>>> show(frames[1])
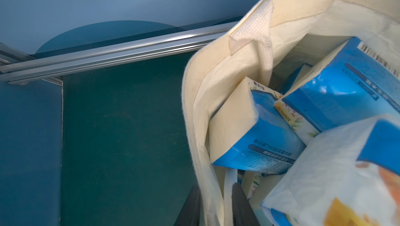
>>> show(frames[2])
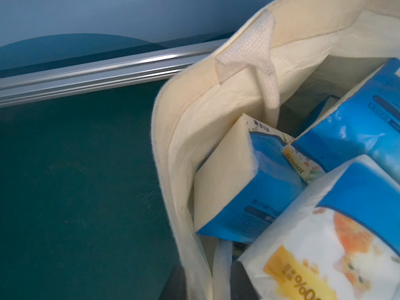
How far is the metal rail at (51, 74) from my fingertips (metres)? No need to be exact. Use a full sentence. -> The gap from the gripper tips to the metal rail at (51, 74) is around 0.40 m.
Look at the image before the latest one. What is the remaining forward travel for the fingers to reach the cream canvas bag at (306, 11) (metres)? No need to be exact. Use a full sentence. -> Projected onto the approach axis, the distance from the fingertips to the cream canvas bag at (306, 11) comes to 0.08 m.
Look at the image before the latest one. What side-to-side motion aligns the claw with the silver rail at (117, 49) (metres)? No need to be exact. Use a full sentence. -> The arm's lateral step to align the jaws with the silver rail at (117, 49) is 0.23 m to the left.
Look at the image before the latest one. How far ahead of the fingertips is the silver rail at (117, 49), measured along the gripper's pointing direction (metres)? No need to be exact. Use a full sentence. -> For the fingertips to be even with the silver rail at (117, 49), the arm must advance 0.30 m.
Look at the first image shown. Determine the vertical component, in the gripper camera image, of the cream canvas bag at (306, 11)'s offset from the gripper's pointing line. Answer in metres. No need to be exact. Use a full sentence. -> In the wrist view, the vertical jog that puts the tool tip in line with the cream canvas bag at (306, 11) is 0.09 m up.
